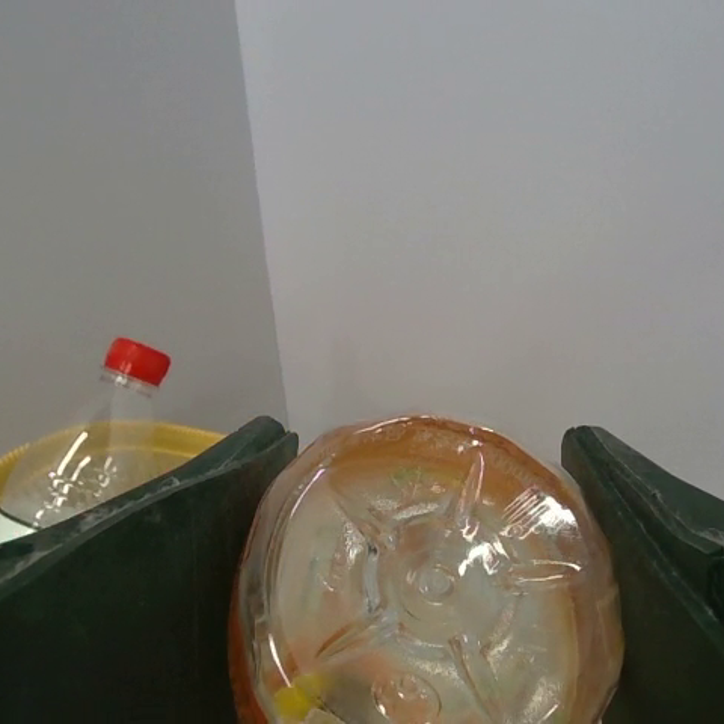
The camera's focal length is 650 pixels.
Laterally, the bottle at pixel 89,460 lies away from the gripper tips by 0.190 m left.
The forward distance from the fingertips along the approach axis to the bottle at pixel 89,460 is 0.103 m.
